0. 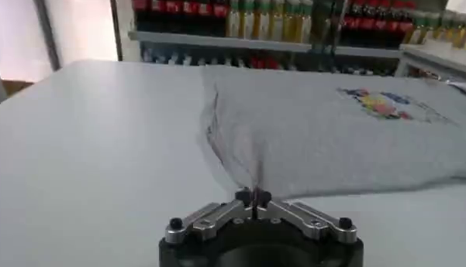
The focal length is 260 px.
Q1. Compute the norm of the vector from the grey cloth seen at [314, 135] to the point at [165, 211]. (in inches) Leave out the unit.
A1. 8.8

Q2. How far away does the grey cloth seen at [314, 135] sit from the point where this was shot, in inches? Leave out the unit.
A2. 13.6

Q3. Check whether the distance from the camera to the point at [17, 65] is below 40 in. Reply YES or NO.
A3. NO

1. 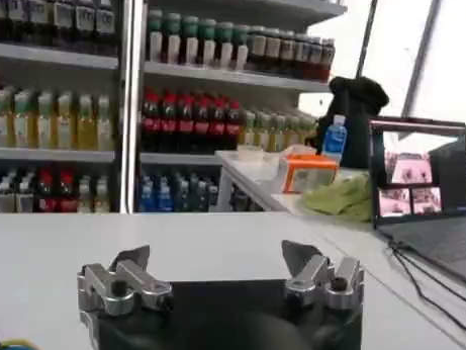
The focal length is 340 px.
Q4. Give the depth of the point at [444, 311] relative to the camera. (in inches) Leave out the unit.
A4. 18.7

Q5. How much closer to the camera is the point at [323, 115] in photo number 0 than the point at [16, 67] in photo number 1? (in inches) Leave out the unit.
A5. 38.6

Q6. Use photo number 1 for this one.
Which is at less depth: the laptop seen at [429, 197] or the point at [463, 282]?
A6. point at [463, 282]

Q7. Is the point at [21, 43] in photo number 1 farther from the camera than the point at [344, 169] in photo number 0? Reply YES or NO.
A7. YES

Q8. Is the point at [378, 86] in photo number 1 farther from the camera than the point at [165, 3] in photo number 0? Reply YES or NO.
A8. YES

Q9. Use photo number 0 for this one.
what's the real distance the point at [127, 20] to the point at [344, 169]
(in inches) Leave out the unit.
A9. 47.7

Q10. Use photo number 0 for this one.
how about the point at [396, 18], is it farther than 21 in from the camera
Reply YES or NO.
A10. YES

